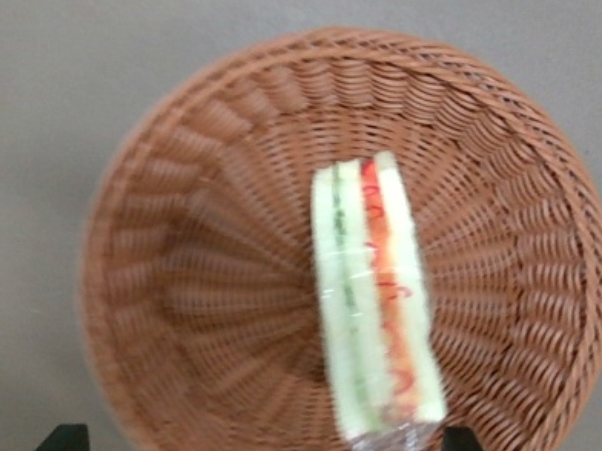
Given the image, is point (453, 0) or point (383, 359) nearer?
point (383, 359)

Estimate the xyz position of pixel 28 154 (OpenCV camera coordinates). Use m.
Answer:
(-0.170, -0.044, 0.376)

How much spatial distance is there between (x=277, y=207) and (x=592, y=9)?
0.220m

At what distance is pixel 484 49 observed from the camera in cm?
35.5

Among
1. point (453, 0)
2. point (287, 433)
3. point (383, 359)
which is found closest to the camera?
point (383, 359)

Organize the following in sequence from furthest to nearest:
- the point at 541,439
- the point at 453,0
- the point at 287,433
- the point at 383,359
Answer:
the point at 287,433
the point at 453,0
the point at 541,439
the point at 383,359

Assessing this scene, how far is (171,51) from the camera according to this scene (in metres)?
0.363

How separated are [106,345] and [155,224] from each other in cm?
7.6

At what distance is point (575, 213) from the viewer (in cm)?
31.0

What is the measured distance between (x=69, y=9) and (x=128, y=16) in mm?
35

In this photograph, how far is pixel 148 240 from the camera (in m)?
0.359

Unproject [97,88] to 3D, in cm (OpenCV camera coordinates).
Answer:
(-12.4, -8.4, 36.8)

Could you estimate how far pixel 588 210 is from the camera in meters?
0.309

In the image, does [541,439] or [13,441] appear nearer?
[541,439]

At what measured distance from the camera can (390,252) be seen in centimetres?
29.1

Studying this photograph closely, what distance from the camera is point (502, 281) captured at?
361 mm

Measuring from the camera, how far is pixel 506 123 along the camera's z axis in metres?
0.307

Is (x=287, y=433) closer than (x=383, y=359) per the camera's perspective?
No

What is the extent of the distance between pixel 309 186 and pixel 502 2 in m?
0.157

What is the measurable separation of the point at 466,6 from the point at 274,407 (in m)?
0.273

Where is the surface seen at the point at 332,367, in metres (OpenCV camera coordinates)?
(0.015, 0.066, 0.275)

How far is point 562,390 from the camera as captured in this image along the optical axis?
327 mm

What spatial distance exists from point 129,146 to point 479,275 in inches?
8.54
